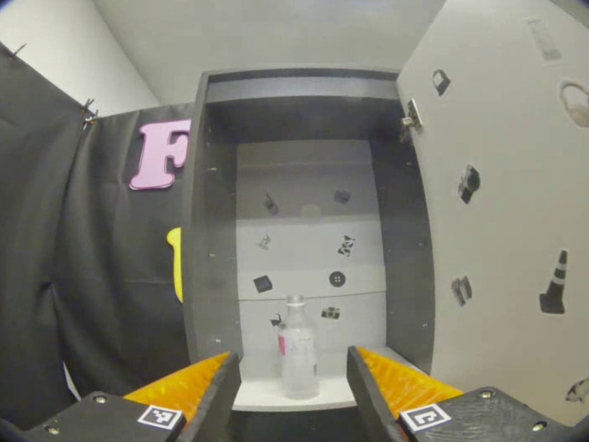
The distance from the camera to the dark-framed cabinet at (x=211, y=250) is 448 mm.
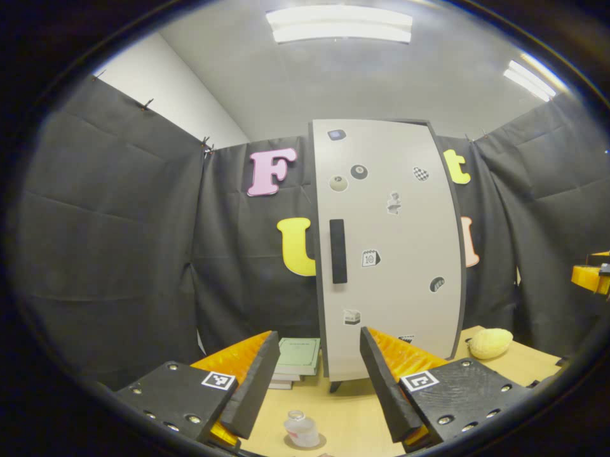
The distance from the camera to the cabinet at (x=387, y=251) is 459 mm.
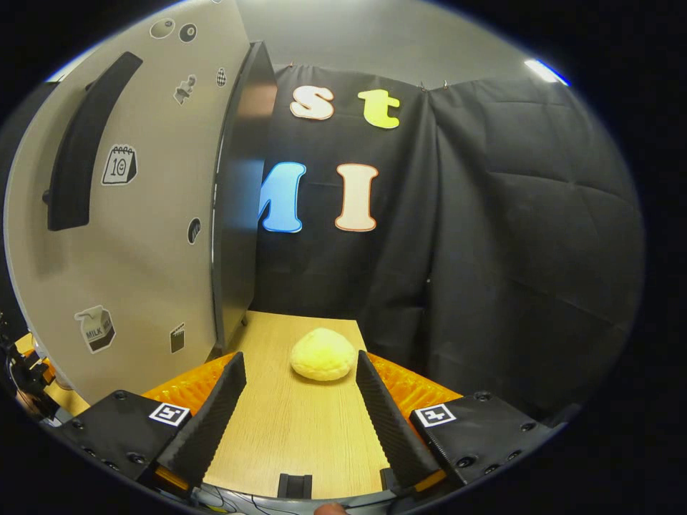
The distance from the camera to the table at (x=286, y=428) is 312 mm.
